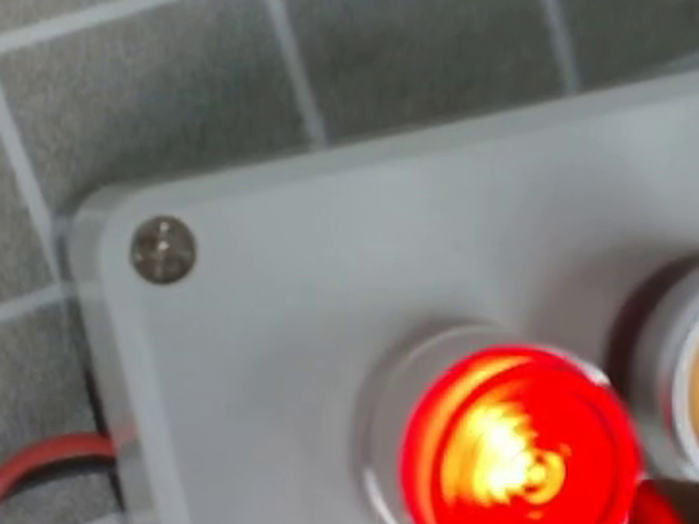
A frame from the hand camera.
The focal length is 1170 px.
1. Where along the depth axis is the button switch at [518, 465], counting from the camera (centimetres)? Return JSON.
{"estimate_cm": 11.8}
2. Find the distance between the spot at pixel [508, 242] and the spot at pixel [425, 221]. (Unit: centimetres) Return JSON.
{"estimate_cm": 1.0}
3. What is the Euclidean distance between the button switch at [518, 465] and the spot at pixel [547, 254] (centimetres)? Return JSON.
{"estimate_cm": 2.7}
